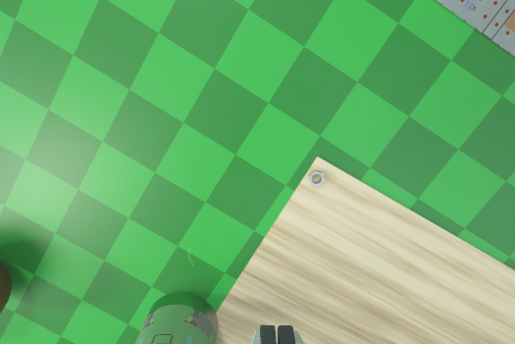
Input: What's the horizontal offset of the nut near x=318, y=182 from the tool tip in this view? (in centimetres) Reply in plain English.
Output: Should be 3.5 centimetres to the right.
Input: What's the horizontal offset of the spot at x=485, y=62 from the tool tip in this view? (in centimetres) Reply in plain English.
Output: Should be 13.5 centimetres to the right.
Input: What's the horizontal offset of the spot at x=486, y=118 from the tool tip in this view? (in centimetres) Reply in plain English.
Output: Should be 14.2 centimetres to the right.
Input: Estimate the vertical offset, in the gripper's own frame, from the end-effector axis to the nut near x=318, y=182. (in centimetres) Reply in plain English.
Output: You need 2.9 centimetres up.
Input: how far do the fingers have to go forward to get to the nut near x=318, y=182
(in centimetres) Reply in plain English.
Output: The nut near x=318, y=182: 11.4 centimetres.
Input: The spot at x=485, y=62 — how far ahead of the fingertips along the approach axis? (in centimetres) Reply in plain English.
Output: Estimated 11.7 centimetres.
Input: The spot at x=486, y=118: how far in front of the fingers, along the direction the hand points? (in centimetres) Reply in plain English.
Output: That'd be 11.7 centimetres.
